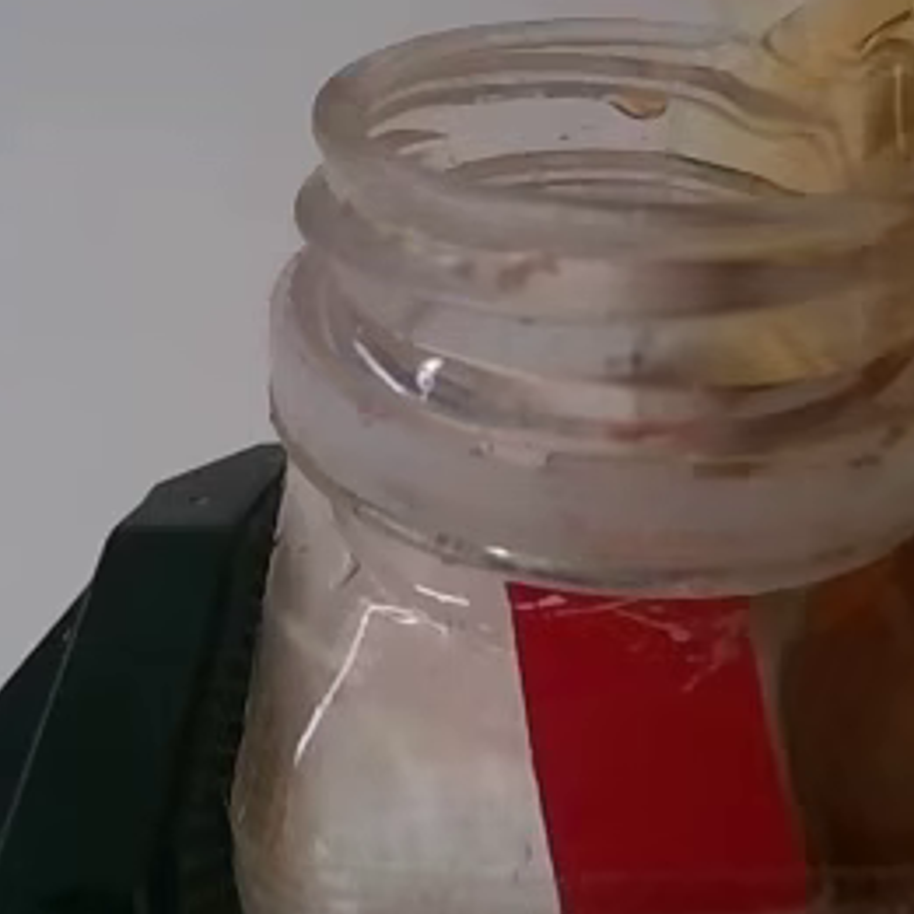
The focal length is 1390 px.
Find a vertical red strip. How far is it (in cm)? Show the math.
Location: (684, 880)
Edge pixels: (561, 900), (808, 872)
Apparent span = √((808 - 561)² + (900 - 872)²) = 249 px
Real span ≈ 1.1 cm
Distance = focal length · real span / apparent span = 1390 · 1.1 / 249 = 6.1 cm
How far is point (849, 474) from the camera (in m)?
0.068
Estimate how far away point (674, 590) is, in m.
0.067
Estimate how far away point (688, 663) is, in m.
0.066
